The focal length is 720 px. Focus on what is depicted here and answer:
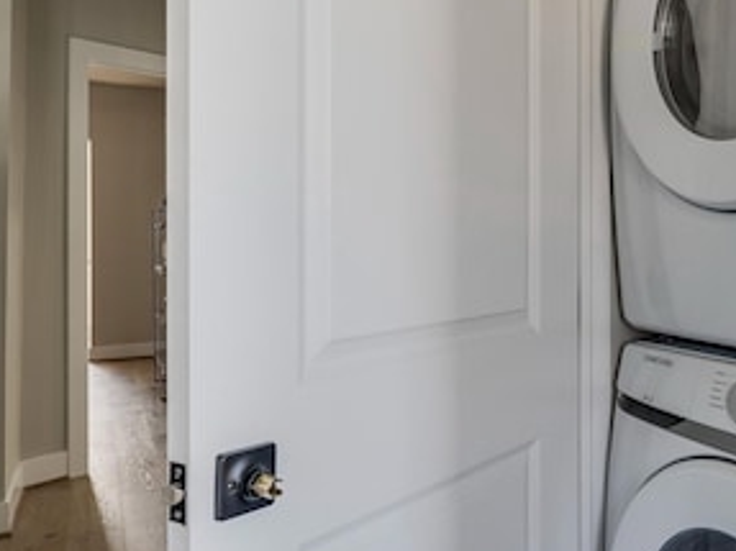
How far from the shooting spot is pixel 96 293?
280 inches

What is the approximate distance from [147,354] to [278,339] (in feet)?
22.2

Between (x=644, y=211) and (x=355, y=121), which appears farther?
(x=644, y=211)

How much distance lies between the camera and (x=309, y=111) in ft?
2.55

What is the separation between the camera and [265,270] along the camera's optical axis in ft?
2.45

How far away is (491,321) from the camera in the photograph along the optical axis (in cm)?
102

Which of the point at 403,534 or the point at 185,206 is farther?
the point at 403,534

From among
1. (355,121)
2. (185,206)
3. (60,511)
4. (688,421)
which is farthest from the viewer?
(60,511)

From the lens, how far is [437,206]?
0.93 meters

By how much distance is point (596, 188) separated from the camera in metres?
1.16

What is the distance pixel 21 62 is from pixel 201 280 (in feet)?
9.95

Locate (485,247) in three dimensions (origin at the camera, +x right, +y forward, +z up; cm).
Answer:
(17, 101, 4)

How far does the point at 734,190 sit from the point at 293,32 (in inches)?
23.1

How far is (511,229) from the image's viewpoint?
1039 millimetres

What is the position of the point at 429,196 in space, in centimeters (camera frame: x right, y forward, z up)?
(8, 92, 10)

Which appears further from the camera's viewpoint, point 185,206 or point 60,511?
point 60,511

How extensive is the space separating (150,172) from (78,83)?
133 inches

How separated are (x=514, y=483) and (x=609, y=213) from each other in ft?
1.53

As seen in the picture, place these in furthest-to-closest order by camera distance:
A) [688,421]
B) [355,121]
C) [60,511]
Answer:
[60,511]
[688,421]
[355,121]

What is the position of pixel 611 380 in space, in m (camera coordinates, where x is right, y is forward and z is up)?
(0.42, 1.20, -0.18)

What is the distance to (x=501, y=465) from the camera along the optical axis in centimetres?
106

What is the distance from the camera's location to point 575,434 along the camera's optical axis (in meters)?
1.17

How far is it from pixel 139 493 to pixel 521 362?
2831mm
